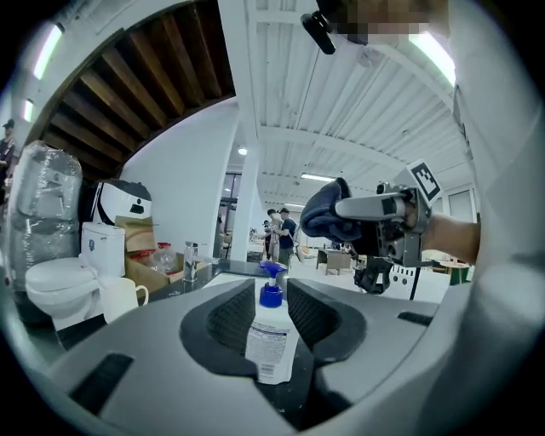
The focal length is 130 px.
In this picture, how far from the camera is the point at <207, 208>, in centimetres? About 120.2 centimetres
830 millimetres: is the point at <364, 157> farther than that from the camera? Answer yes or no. Yes
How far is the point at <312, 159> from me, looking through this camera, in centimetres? About 276.4 centimetres
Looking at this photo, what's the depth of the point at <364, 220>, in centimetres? About 15.3 centimetres
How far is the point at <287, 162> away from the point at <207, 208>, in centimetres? About 244.5 centimetres
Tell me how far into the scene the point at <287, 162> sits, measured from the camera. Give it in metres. About 3.021 metres
